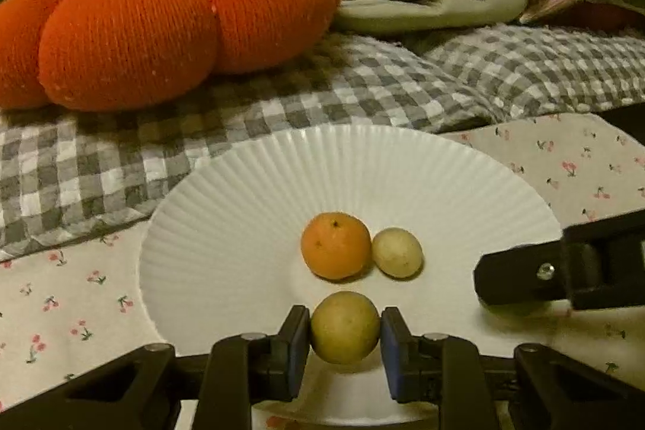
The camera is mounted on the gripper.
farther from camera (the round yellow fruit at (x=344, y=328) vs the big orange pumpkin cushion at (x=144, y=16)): big orange pumpkin cushion
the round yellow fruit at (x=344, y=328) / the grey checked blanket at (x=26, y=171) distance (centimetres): 25.5
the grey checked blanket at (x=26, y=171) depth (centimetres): 24.7
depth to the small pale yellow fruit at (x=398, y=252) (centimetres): 22.6
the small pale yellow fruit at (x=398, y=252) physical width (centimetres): 2.7
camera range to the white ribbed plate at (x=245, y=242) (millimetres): 239
